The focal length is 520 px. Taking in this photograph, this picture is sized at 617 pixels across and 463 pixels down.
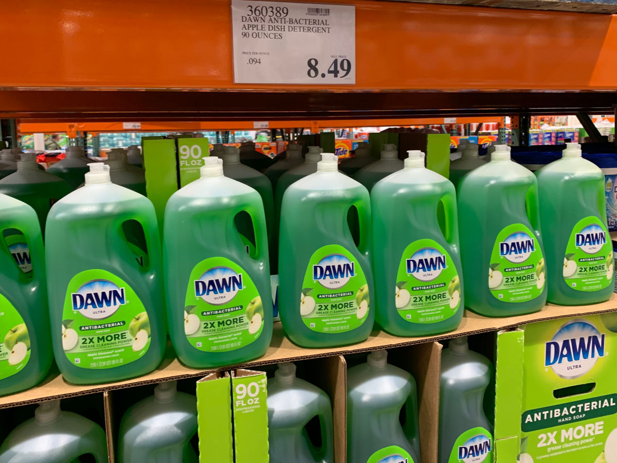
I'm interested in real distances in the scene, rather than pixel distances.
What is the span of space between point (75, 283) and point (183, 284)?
19 centimetres

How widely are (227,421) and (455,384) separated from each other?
0.54 m

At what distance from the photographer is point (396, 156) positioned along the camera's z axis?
56.2 inches

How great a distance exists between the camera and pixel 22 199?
4.01ft

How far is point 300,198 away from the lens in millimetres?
1093

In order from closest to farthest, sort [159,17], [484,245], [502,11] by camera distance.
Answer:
[159,17], [502,11], [484,245]

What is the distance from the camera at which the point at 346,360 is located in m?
1.43

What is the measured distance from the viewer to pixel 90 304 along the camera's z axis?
38.4 inches

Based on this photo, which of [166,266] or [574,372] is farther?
[574,372]

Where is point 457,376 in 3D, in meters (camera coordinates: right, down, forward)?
(0.35, 0.34, 1.23)

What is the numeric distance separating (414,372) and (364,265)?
339 mm

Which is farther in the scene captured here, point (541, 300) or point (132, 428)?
point (541, 300)

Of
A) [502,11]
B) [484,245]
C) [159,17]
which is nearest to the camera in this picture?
[159,17]

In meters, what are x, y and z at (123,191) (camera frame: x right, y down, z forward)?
(-0.36, -0.08, 1.01)

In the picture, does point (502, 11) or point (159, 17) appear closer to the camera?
point (159, 17)

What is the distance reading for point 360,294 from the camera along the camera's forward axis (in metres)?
1.13

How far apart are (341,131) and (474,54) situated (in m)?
6.02

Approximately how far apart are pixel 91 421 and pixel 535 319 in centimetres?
102

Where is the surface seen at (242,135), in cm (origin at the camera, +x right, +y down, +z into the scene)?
(-89, -129, 702)

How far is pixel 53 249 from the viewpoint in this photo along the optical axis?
97 centimetres

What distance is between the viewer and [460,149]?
5.77 feet

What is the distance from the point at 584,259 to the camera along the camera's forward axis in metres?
1.30

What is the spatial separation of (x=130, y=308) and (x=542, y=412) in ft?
3.40
